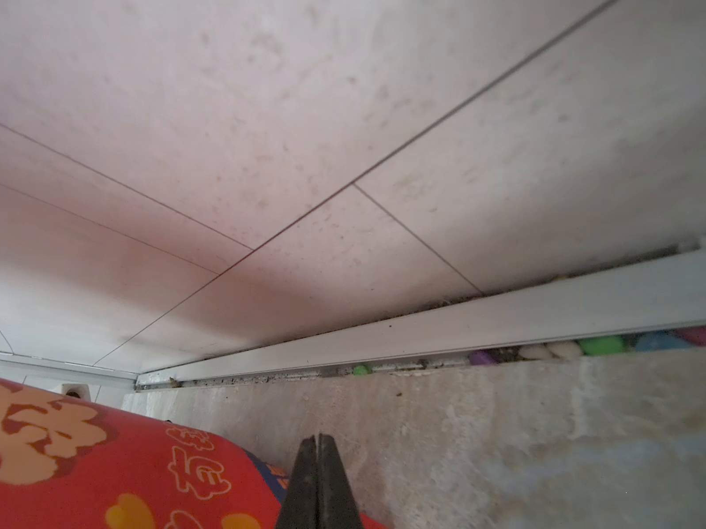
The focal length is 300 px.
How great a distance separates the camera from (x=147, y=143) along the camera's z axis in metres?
0.077

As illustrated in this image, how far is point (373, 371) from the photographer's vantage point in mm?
151

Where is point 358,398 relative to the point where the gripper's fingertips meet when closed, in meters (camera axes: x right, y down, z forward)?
(0.015, 0.008, 0.060)

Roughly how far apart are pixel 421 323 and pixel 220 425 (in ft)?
0.659

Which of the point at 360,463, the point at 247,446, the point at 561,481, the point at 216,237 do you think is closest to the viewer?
the point at 561,481

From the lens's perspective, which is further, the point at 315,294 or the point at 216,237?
the point at 315,294

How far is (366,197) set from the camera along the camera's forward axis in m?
0.089

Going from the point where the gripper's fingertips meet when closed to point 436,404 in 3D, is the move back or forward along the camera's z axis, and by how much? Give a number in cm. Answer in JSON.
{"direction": "forward", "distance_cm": 3.3}

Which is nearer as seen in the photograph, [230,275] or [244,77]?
[244,77]

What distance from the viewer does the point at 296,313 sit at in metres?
0.170

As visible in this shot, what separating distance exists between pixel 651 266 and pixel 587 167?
4.2 centimetres

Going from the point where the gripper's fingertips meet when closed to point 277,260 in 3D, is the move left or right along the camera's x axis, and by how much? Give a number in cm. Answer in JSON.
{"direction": "left", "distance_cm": 2.0}

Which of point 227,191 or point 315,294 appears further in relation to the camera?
point 315,294

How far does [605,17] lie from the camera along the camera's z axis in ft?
0.176

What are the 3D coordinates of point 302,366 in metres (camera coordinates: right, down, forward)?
(-0.034, 0.063, 0.189)

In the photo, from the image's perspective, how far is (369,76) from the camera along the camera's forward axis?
61 mm

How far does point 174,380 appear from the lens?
356mm

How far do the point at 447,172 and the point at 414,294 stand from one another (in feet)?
0.221

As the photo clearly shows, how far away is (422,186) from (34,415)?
15.0cm

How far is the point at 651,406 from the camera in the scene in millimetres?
86

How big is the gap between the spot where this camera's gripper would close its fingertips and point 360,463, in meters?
0.057

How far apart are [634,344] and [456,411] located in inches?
2.21

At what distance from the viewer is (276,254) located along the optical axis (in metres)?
0.119

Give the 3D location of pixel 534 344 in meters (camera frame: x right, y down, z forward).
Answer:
(0.062, 0.026, 0.109)

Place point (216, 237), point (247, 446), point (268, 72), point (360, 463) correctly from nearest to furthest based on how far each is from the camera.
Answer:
1. point (268, 72)
2. point (216, 237)
3. point (360, 463)
4. point (247, 446)

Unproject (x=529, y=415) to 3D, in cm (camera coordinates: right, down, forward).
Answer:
(5.7, 4.6, 10.2)

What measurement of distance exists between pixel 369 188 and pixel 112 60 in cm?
6.4
